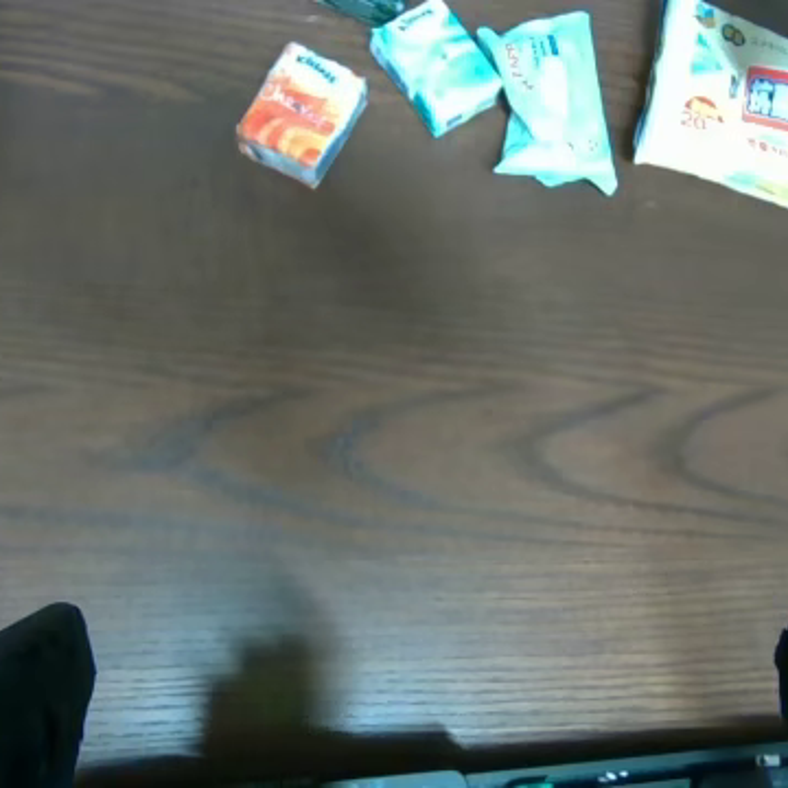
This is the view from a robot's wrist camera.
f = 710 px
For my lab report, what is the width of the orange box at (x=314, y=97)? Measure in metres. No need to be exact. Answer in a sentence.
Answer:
The orange box at (x=314, y=97) is approximately 0.06 metres in width.
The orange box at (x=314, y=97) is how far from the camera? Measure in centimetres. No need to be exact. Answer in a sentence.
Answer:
The camera is separated from the orange box at (x=314, y=97) by 42 centimetres.
